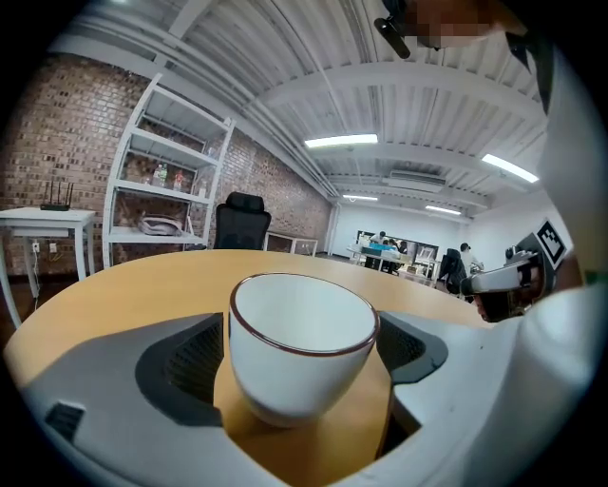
I want to know how far the surface at (198, 305) is from the camera. Report lengths in metres. Tell me briefly.
Around 0.18 meters.
How much farther off is the surface at (380, 174) than the surface at (190, 273) (metres)? Tell me briefly.
3.28 meters more distance.
Of the two, the surface at (278, 114) and the surface at (226, 225), which is closest to the camera? Answer in a sentence.
The nearer one is the surface at (226, 225).
Please determine how far apart the surface at (220, 166) and the surface at (380, 174) are. Report lengths in metres. Tell me briefly.
3.96 meters or so.
Need to know how much deeper the surface at (316, 127) is than the surface at (220, 166). Report lengths in metres. Tell me briefly.
Close to 1.06 meters.
